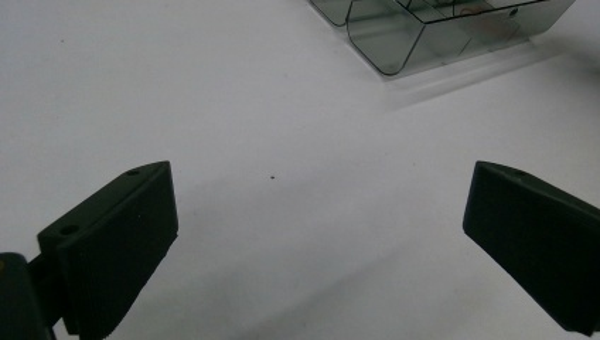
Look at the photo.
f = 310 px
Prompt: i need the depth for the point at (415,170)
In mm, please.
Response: 167 millimeters

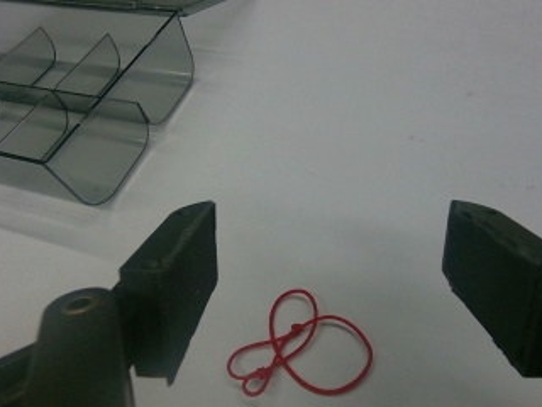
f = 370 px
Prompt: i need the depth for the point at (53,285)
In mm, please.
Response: 182 millimeters

